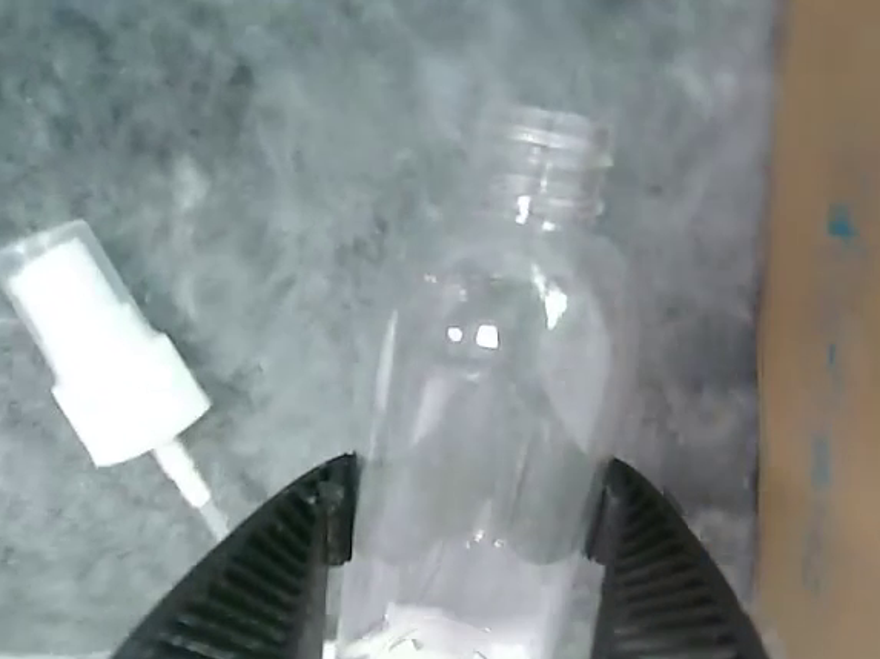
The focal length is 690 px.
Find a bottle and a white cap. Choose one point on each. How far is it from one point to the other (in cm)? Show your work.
Bottle: pixel (509, 349), depth ≈ 13.4 cm
White cap: pixel (126, 392), depth ≈ 14.2 cm
Offset in the image plane ≈ 7.7 cm
Depth offset = 14.2 − 13.4 = 0.8 cm
Total distance = √(offset in the image plane² + depth offset²) = √(7.7² + 0.8²) = 7.7 cm
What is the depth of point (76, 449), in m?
0.16
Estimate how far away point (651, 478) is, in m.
0.17
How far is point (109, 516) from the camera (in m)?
0.17
